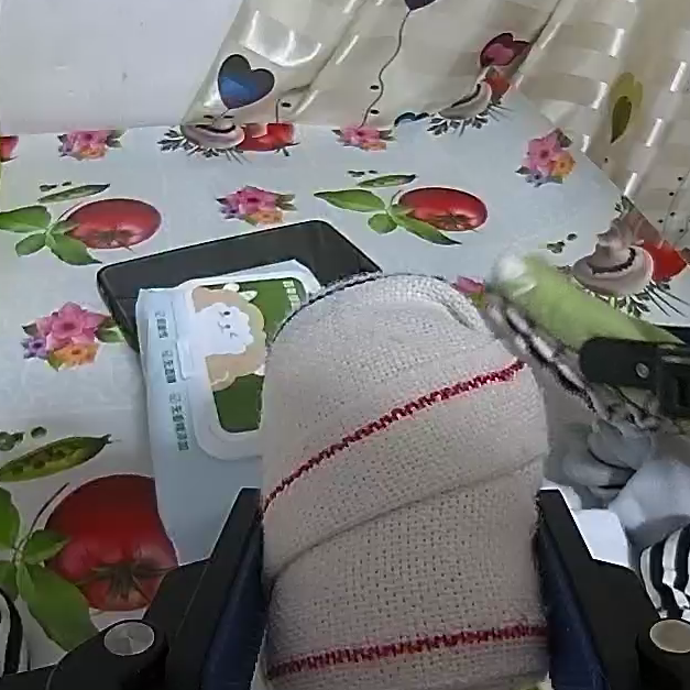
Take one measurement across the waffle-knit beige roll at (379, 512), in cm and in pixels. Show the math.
True size ≈ 4.3 cm
Edge pixels: (262, 512), (536, 512)
Apparent size = 536 - 262 = 274 px
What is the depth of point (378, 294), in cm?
11.3
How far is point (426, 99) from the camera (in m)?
0.600
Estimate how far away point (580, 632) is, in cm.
8.0
